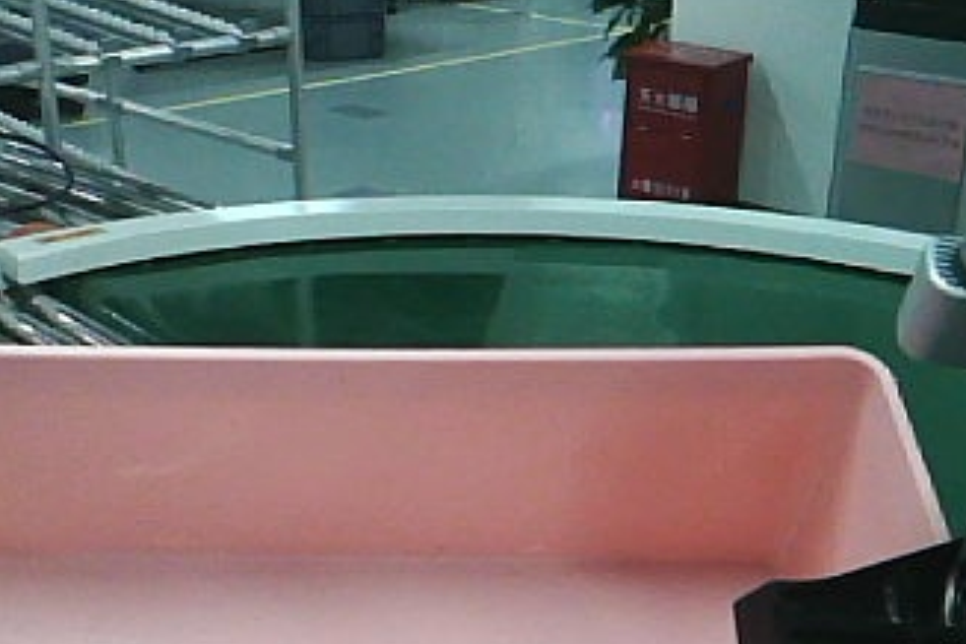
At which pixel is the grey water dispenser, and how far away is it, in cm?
(958, 101), 327.5 cm
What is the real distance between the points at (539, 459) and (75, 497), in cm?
15.3
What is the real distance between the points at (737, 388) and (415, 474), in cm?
10.8
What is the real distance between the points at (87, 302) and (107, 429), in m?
1.237
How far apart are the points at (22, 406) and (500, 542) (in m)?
0.165
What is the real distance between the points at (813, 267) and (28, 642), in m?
1.356
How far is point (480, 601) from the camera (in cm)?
50.2
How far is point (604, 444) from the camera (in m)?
0.469
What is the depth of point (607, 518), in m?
0.498
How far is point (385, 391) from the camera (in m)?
0.446
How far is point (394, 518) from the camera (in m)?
0.498
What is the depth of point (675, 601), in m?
0.504
